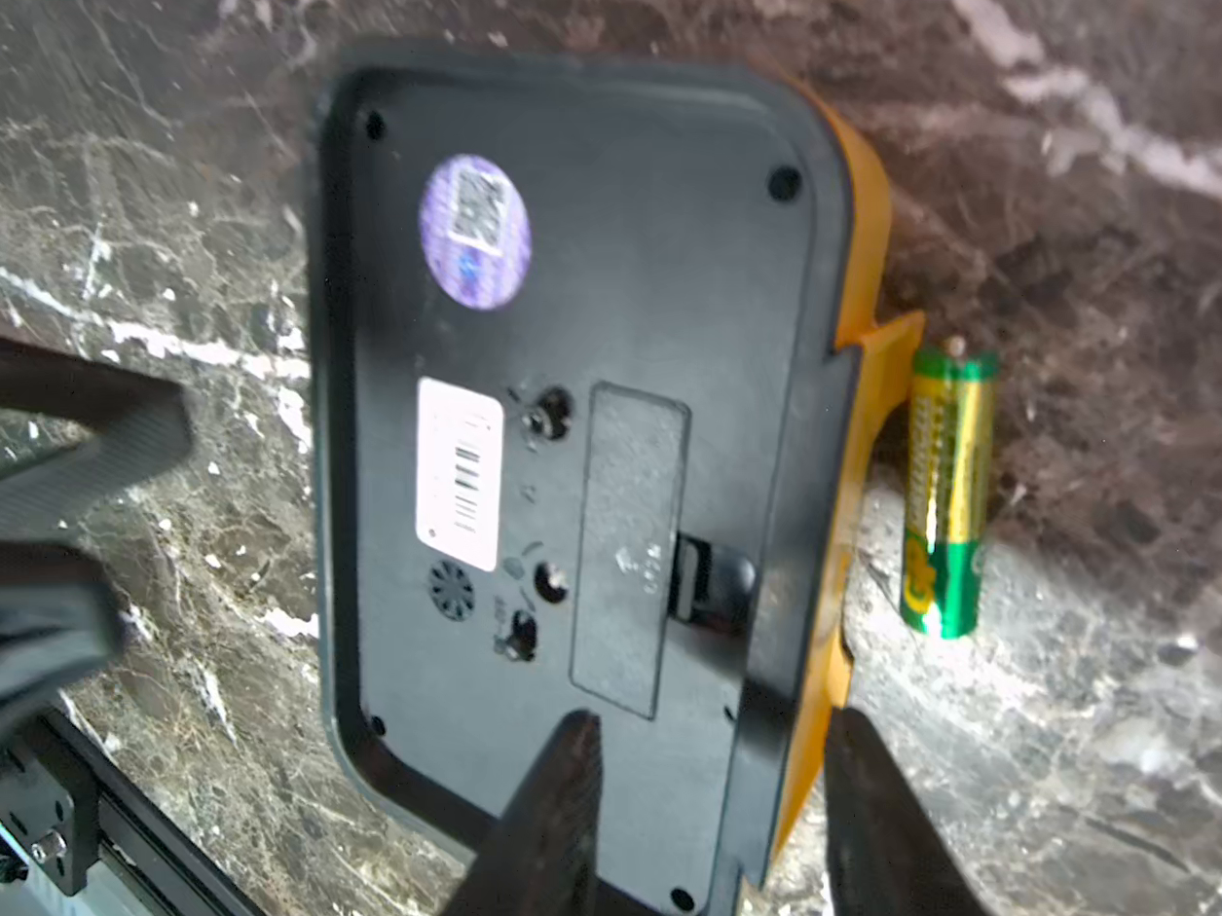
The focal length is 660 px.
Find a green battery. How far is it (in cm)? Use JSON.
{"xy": [951, 380], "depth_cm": 10.7}
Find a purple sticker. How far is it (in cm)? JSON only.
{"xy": [477, 234], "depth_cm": 11.0}
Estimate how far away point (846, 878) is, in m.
0.082
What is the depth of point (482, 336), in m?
0.114
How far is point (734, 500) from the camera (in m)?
0.101
